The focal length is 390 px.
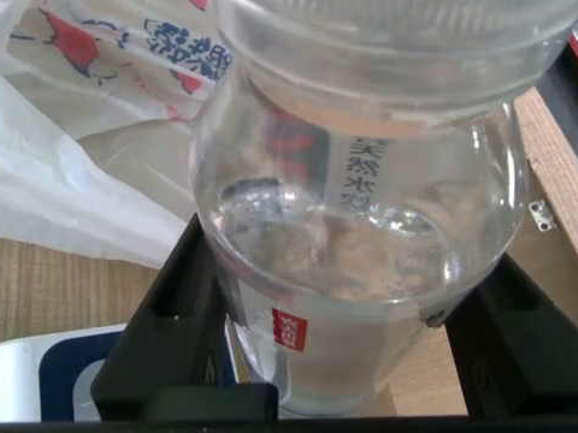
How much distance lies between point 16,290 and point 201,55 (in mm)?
237

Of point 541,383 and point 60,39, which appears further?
point 60,39

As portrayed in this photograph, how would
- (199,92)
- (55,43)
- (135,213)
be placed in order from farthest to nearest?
(199,92), (55,43), (135,213)

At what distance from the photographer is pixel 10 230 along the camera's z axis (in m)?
0.196

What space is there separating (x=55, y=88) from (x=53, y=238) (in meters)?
0.127

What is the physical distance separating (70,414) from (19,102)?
0.126 meters

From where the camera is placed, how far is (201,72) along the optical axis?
1.156 ft

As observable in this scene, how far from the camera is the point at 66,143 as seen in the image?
173 millimetres

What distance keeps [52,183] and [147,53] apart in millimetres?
196

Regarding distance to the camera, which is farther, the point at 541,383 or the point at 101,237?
the point at 101,237

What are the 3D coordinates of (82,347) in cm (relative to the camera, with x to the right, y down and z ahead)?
(-8.7, 5.5, 16.5)

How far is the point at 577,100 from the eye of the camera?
1568 millimetres

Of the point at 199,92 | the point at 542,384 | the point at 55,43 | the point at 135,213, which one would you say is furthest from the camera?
the point at 199,92

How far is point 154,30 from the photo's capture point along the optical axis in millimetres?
311

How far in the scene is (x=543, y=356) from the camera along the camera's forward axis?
0.224ft

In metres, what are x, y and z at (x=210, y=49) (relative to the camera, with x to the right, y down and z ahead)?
(-0.069, -0.147, 0.344)

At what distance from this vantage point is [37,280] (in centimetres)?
21.5

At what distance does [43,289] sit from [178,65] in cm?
21.3

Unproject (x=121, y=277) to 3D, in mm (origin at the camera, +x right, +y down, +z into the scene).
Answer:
(-109, 40, 255)

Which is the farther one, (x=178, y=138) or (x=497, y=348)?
(x=178, y=138)

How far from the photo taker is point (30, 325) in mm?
204

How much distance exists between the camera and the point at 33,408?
14.4cm

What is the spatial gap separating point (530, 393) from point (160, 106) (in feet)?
1.116
